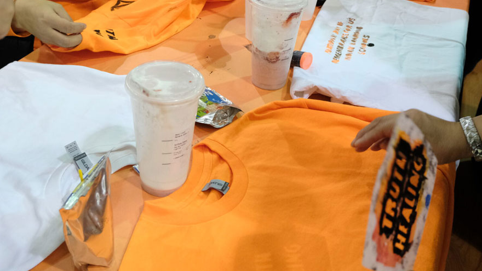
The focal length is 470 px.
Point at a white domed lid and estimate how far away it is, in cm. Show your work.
Pixel: (165, 81)
Endpoints: (125, 80), (204, 84)
Size in pixels = sqrt((204 - 125)^2 + (84 - 80)^2) = 79 px
Real size ≈ 9.2 cm
Depth = focal length * real size / size in pixels = 470 * 9.2 / 79 = 54.7 cm
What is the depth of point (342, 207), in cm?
57.9
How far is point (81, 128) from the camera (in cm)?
67.0
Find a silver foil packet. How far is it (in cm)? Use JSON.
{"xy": [90, 219], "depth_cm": 50.0}
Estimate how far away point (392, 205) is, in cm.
43.5
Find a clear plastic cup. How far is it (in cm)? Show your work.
Pixel: (164, 121)
Endpoints: (162, 195), (165, 61)
Size in pixels = sqrt((165 - 162)^2 + (195 - 61)^2) = 134 px
Real size ≈ 15.8 cm
Depth = focal length * real size / size in pixels = 470 * 15.8 / 134 = 55.4 cm
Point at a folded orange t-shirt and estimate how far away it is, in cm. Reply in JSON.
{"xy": [153, 11], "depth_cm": 96.2}
